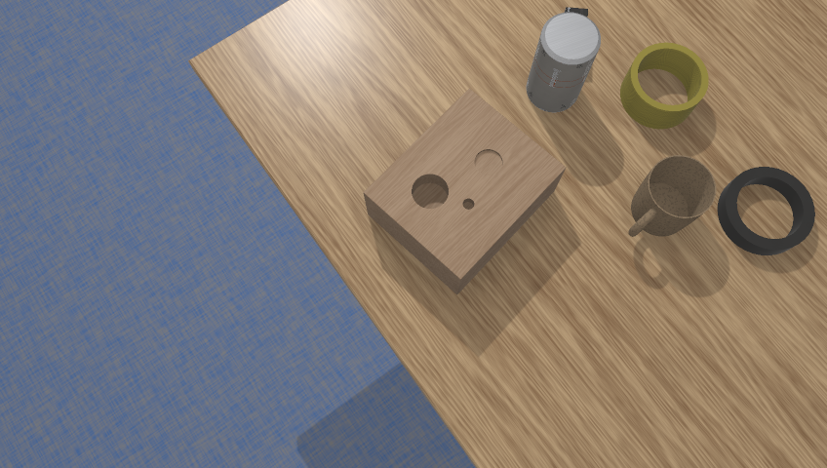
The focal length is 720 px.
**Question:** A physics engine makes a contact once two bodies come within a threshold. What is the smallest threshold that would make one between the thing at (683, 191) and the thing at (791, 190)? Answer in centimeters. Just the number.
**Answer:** 3.3

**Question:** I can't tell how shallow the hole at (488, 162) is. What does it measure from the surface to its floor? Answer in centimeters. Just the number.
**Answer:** 0.3

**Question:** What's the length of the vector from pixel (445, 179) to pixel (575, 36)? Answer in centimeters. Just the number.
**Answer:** 21.2

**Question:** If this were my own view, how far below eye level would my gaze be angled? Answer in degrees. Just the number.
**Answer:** 73

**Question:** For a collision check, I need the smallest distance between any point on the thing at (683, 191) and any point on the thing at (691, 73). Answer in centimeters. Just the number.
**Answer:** 6.9

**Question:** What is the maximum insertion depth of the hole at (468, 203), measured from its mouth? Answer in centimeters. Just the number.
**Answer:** 1.1

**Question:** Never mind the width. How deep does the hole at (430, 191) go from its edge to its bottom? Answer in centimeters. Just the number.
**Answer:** 2.7

